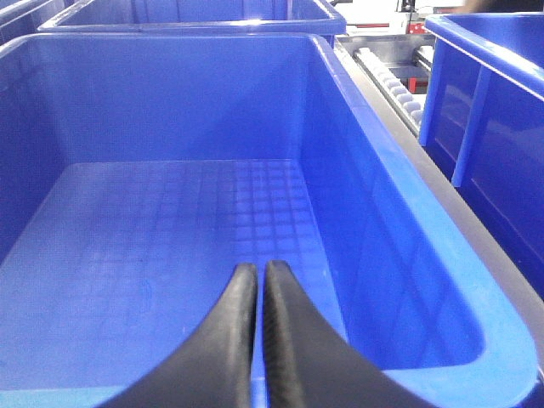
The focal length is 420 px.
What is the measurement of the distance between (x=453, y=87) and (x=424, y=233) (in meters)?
0.355

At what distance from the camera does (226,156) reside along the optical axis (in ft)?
1.775

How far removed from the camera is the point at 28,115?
44.0 cm

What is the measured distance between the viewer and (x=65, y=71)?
472mm

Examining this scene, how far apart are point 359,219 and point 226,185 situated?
0.238 meters

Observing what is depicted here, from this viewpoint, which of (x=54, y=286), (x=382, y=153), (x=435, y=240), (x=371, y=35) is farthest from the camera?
(x=371, y=35)

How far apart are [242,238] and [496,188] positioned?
10.01 inches

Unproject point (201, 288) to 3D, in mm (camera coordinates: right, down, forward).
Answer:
(-52, 90, 364)

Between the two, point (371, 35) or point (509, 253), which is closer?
point (509, 253)

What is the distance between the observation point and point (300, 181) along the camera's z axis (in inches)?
19.63

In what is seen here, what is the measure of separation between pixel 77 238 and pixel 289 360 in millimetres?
397

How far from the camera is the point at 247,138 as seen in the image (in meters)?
0.529

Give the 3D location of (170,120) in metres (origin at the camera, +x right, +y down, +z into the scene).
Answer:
(-0.111, -0.079, 0.510)

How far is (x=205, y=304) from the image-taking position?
0.349m

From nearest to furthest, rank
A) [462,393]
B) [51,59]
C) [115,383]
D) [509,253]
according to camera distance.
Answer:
1. [462,393]
2. [115,383]
3. [509,253]
4. [51,59]

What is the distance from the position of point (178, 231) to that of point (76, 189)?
5.85 inches

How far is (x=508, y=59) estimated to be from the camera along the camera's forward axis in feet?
1.191

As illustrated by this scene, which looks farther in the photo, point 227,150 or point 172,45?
point 227,150

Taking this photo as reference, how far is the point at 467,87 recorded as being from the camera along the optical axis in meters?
0.455

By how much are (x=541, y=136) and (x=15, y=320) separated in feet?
1.471

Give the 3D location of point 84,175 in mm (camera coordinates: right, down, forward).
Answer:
(-214, -12, 512)

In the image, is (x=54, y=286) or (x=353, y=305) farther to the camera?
(x=54, y=286)

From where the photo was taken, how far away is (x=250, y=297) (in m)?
0.094
